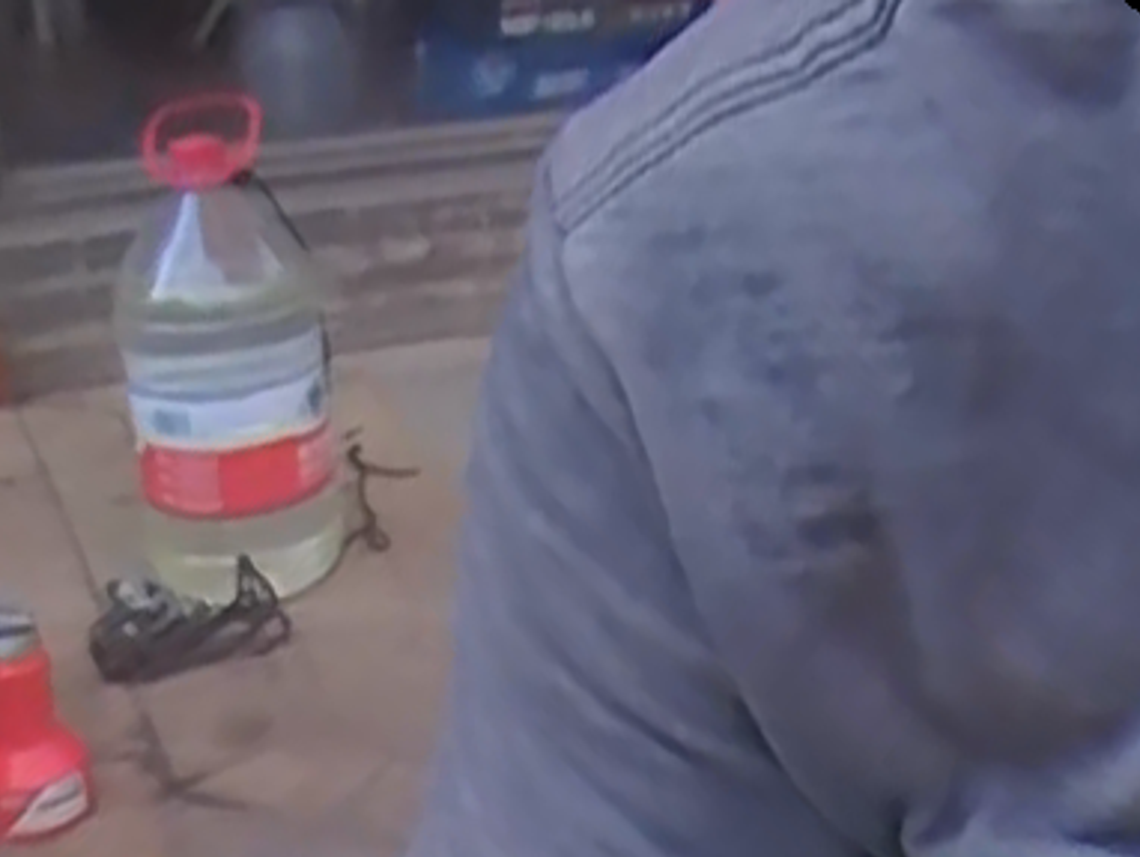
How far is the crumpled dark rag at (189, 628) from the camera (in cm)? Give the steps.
Edge pixels: (88, 638), (281, 601)
Physical size ≈ 14.3 cm
Apparent size = √((281 - 88)² + (638 - 601)²) = 197 px
Focal length ≈ 1820 px
Distance = focal length · physical size / apparent size = 1820 · 14.3 / 197 = 132.1 cm
